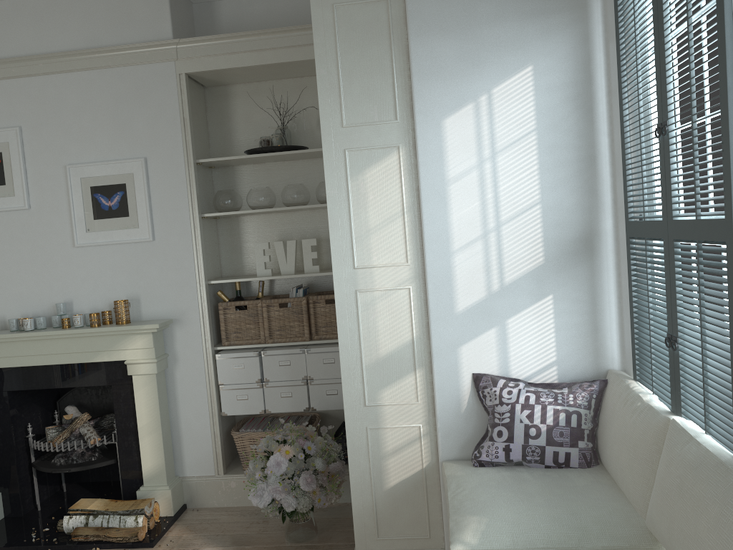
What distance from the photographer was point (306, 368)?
379 centimetres

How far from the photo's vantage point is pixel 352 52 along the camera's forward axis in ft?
8.82

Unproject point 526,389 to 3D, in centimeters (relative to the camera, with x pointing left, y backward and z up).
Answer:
(-65, -258, -46)

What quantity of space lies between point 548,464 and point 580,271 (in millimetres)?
787

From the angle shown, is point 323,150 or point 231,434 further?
point 231,434

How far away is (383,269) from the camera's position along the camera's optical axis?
274 centimetres

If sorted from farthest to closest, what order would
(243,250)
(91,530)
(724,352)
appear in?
(243,250)
(91,530)
(724,352)

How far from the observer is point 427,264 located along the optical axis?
269 centimetres

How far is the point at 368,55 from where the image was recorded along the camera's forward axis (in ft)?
8.80

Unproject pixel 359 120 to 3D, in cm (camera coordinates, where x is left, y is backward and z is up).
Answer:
(3, -270, 66)

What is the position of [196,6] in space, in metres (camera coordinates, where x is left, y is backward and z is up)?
(1.10, -4.10, 1.74)

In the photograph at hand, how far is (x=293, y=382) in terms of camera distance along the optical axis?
3.79 m

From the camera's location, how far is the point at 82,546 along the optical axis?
11.4 ft

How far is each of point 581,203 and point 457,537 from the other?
4.60 ft

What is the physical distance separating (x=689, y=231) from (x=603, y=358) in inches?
37.0

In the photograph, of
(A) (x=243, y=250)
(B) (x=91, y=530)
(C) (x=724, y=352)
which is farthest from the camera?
(A) (x=243, y=250)

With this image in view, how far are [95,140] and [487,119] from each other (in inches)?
96.6

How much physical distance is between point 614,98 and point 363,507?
203 cm

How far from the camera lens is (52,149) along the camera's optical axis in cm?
385

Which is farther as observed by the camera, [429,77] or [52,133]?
[52,133]

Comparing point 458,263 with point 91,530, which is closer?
point 458,263

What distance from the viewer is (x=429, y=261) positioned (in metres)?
2.68

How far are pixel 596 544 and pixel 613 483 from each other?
399 mm
